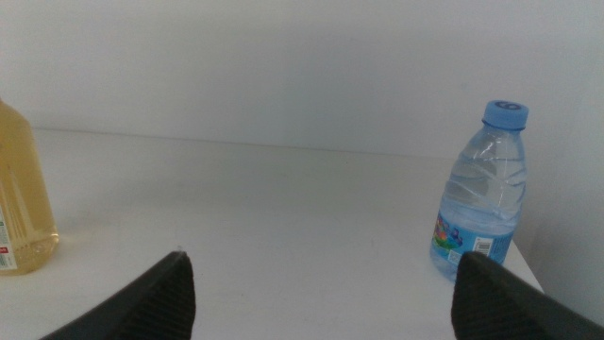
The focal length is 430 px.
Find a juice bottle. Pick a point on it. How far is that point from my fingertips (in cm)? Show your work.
Where the fingertips would meet: pixel (322, 287), depth ≈ 11.9 cm
Juice bottle: pixel (20, 193), depth ≈ 35.6 cm
Forward = object depth − fingertip depth = 35.6 − 11.9 = 23.7 cm
Right of the fingertips ≈ -23.7 cm
Down from the fingertips ≈ -1.5 cm
Distance = √(forward² + right² + down²) = √(23.7² + (-23.7)² + (-1.5)²) = 33.6 cm
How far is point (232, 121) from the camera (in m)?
0.634
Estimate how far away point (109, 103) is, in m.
0.631
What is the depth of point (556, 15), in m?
0.545
